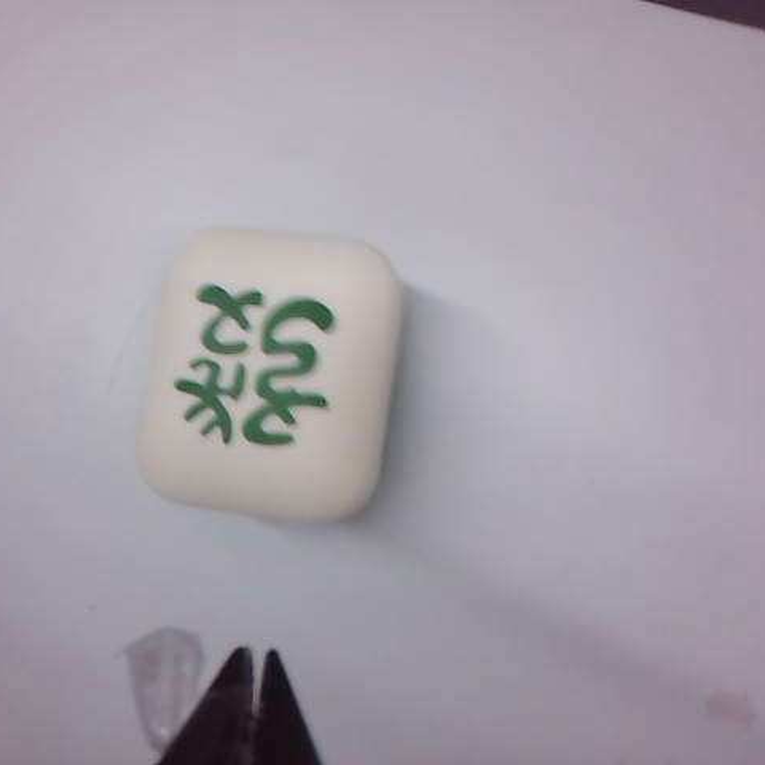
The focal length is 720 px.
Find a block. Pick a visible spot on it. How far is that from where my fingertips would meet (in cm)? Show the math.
Where the fingertips would meet: pixel (255, 662), depth ≈ 9.6 cm
Block: pixel (276, 330), depth ≈ 24.6 cm
Forward = object depth - fingertip depth = 24.6 - 9.6 = 15.0 cm
Right of the fingertips ≈ -0.7 cm
Down from the fingertips ≈ -5.4 cm
Straight-line distance = √(forward² + right² + down²) = √(15.0² + (-0.7)² + (-5.4)²) = 16.0 cm
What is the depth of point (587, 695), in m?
0.27
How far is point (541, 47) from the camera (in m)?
0.31
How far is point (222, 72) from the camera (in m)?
0.33
